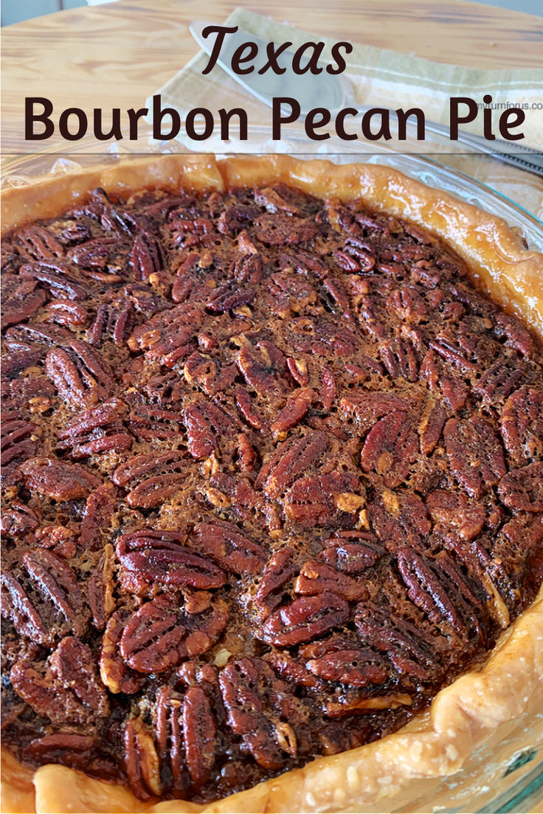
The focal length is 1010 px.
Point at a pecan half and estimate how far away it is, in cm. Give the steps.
Position in the image: (164, 562)
Edge pixels: (116, 550), (226, 578)
Size in the image = sqrt((226 - 116)**2 + (578 - 550)**2) = 114 px
True size ~ 3.1 cm
Distance = focal length * true size / size in the image = 1010 * 3.1 / 114 = 27.5 cm
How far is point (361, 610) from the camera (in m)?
0.278
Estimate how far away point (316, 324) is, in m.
0.354
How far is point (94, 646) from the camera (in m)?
0.268
